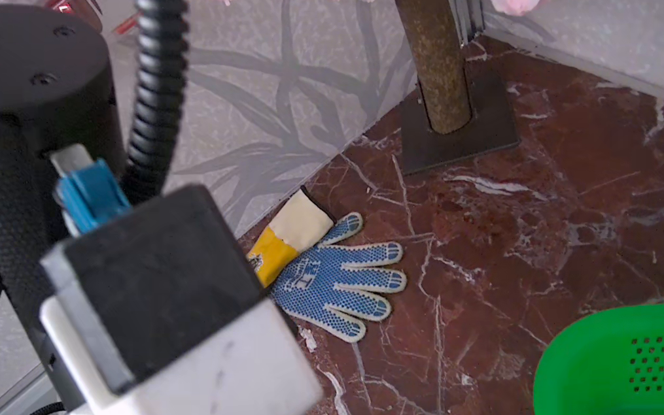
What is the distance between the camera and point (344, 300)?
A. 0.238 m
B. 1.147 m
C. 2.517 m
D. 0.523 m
D
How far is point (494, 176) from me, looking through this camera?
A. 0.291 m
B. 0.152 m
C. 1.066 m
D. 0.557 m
D
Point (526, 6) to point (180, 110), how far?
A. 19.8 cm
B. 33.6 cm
B
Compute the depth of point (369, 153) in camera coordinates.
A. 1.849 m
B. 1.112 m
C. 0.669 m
C
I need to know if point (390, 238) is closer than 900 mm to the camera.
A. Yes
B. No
A
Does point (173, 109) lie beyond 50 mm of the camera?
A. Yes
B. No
A
